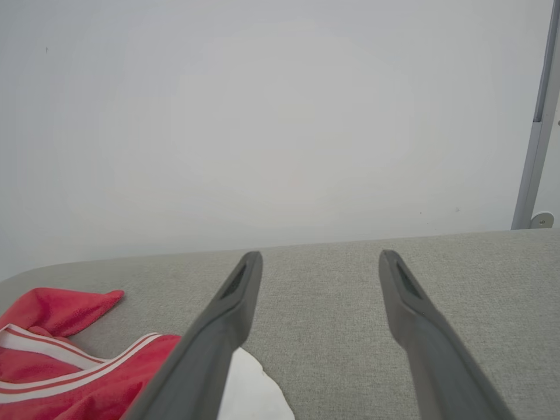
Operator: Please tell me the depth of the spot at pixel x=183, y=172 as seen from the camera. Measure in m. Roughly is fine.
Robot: 0.57
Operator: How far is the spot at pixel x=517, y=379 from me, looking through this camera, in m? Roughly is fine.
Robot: 0.19
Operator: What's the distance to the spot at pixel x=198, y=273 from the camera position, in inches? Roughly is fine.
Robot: 17
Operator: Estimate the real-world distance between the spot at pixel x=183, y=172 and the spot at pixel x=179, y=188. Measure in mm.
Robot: 36
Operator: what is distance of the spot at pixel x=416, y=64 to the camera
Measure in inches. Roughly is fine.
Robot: 16
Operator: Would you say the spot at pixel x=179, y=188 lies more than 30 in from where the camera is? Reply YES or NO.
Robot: NO
